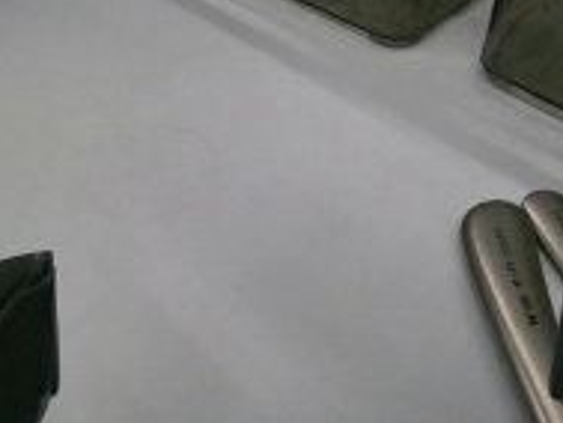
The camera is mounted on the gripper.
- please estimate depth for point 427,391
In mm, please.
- Its depth is about 141 millimetres.
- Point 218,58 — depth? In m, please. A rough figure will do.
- Its depth is about 0.23 metres.
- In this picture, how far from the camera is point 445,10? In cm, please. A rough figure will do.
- Roughly 23 centimetres.
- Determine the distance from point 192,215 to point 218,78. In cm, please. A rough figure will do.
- Close to 6 centimetres.
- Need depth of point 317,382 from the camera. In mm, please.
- Approximately 143 millimetres.
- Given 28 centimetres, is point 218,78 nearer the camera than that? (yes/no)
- Yes.
